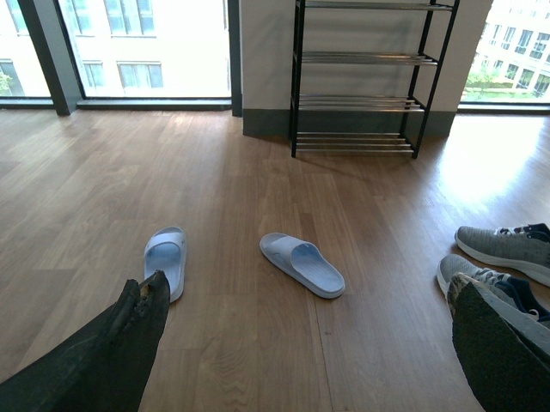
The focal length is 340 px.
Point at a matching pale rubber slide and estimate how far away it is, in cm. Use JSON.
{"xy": [298, 257], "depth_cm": 79.0}
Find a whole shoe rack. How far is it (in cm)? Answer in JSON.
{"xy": [396, 142], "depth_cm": 147.7}
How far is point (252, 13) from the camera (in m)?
1.250
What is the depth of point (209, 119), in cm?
170.7
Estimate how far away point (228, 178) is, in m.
1.188
